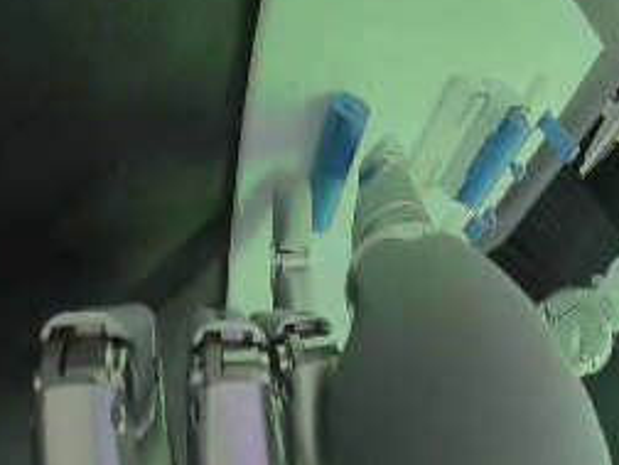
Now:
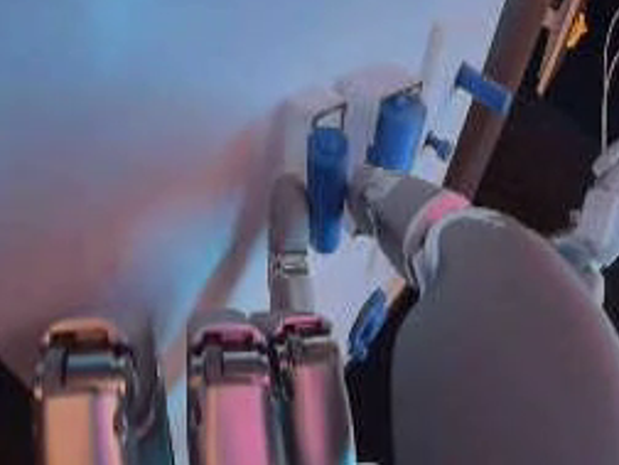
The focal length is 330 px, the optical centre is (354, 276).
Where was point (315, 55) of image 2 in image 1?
[479, 53]
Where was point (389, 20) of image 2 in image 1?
[518, 54]
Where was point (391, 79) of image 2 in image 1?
[511, 95]
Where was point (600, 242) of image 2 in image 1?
[616, 306]
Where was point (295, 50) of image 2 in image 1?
[473, 43]
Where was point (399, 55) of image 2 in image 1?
[514, 81]
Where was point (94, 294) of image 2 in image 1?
[314, 124]
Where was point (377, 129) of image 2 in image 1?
[498, 124]
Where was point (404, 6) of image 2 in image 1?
[529, 48]
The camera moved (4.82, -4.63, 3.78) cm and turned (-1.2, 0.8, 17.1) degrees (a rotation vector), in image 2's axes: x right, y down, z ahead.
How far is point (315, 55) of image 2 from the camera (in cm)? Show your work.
Same point in image 1: (479, 53)
Lens distortion: too large to triangulate
Estimated depth ≈ 11.4 cm
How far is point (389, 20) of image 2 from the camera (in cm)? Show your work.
Same point in image 1: (518, 54)
Lens distortion: too large to triangulate
Estimated depth ≈ 14.0 cm
